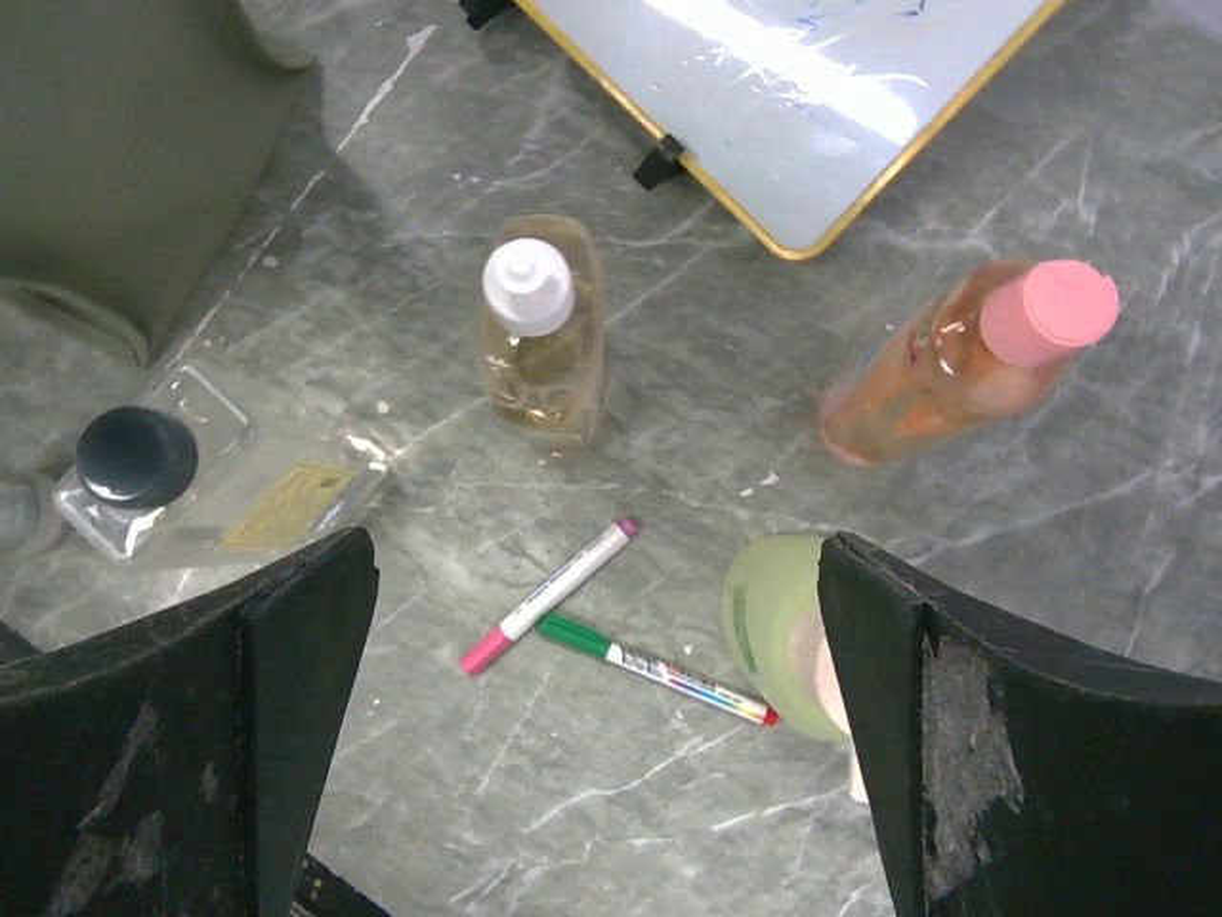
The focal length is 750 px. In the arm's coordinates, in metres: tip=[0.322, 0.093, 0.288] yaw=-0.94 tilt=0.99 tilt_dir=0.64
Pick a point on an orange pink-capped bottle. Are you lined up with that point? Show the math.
Orange pink-capped bottle: at (986, 352)
Where the gripper would land, going straight down: (622, 536)
Offset right in the image ≈ 0.130 m
Offset up in the image ≈ 0.066 m
Image right, in the arm's axes = (cos(yaw), sin(yaw)) = (cos(-0.94), sin(-0.94)) = (0.590, -0.808)
Image up, in the arm's axes = (-sin(yaw), cos(yaw)) = (0.808, 0.590)
Move = offset right × image right + offset up × image up = 0.130 × (0.590, -0.808) + 0.066 × (0.808, 0.590) = (0.130, -0.066) m
New position = tip + move = (0.322, 0.093) + (0.130, -0.066) = (0.452, 0.027) m
Distance to move = √(0.130² + (-0.066)²) = 0.146 m
Lined up (within 0.02 m)? 0.146 ≥ 0.02, so no
